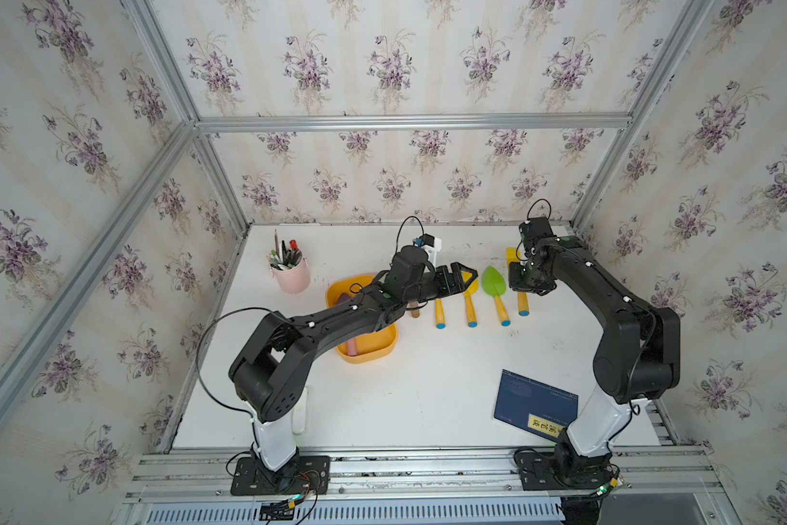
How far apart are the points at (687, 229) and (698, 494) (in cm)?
57.6
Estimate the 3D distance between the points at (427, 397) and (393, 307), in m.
0.327
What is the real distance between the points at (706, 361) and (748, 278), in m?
0.208
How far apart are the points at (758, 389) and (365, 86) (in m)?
1.092
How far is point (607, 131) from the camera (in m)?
1.019
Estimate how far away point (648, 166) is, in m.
0.956
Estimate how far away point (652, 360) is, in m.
0.499
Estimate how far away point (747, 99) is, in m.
0.702
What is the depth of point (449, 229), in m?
1.260
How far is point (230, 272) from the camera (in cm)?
116.0
